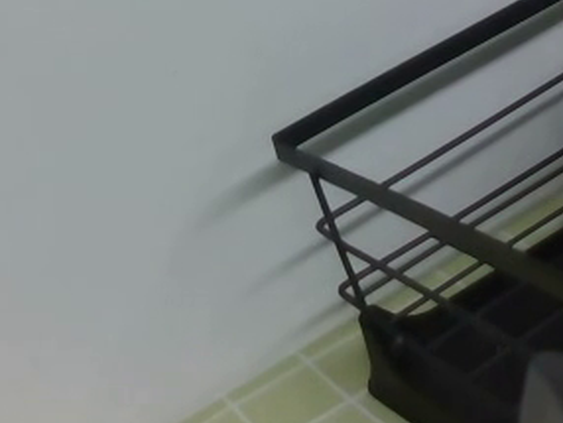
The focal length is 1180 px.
What's the range from the camera to the surface at (353, 93)? Report lengths in mm.
Answer: approx. 553 millimeters
How far off is the surface at (319, 130) from the surface at (353, 93)? Report lengths in mm.
Answer: approx. 24 millimeters
the surface at (95, 258) or the surface at (323, 311) nearer to camera
Answer: the surface at (95, 258)
Hey, which is nearer the camera, the surface at (506, 410) or the surface at (461, 136)?
Answer: the surface at (506, 410)
How far does the surface at (319, 130) lie from the point of view of this shot? Report lengths in mm.
Answer: approx. 549 millimeters
Could you estimate how far the surface at (345, 398) is from the camera? Report lengths in mm.
Answer: approx. 565 millimeters
